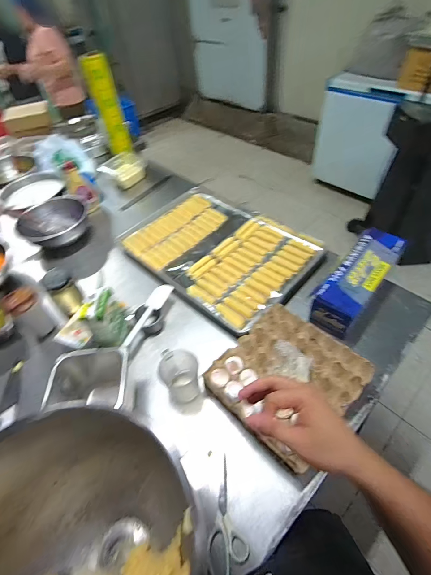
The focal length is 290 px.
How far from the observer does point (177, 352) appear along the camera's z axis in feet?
2.32

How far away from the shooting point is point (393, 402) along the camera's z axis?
142.0 centimetres

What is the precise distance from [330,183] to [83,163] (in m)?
1.82

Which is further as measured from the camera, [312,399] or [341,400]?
[341,400]

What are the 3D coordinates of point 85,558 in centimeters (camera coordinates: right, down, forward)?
(-23.8, 49.7, 53.0)

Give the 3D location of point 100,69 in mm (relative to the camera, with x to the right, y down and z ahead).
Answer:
(-494, -935, 1241)

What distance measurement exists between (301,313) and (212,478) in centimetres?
48.1

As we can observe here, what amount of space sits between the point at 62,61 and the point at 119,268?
6.525ft

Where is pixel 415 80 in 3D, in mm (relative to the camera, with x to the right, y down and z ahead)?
(1114, -1154, 1608)

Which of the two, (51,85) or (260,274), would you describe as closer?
(260,274)

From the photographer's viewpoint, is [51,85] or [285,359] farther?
[51,85]

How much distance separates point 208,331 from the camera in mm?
869

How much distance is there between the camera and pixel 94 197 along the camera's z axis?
1.26 m

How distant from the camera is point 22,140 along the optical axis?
5.676 ft

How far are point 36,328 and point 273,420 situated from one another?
79.2 centimetres

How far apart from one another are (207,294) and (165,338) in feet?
0.61

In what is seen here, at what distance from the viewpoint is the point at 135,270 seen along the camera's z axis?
1.00 metres

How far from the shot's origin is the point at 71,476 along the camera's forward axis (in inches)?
21.45

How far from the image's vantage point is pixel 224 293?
0.91 m

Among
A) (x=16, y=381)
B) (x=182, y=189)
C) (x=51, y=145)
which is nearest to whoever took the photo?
(x=16, y=381)

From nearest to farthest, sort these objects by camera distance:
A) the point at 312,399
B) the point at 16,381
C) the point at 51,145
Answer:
the point at 312,399 < the point at 16,381 < the point at 51,145

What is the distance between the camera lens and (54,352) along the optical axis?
2.629 ft

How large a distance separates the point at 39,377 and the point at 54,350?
7.6cm
